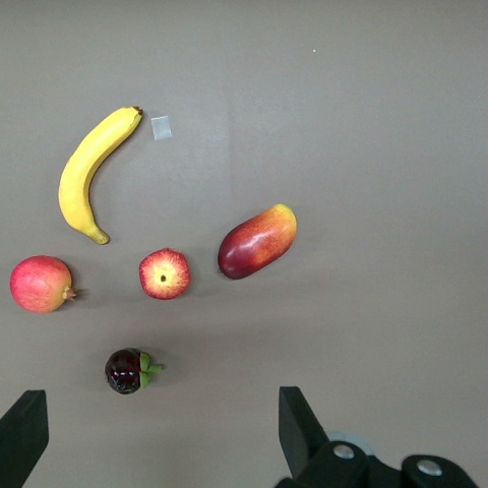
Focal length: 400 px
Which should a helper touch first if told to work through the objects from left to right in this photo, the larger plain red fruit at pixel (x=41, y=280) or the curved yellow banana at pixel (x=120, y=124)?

the larger plain red fruit

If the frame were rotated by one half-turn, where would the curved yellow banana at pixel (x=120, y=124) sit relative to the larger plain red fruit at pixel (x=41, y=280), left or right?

left

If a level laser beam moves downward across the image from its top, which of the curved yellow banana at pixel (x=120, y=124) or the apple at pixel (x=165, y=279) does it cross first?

the curved yellow banana

